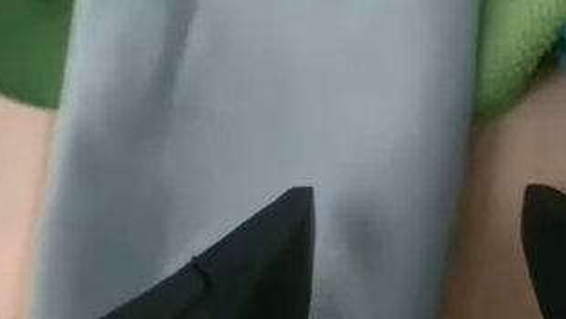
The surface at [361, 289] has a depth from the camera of 107 millimetres.
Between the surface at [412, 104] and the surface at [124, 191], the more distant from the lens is the surface at [124, 191].
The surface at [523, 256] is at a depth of 103 millimetres.
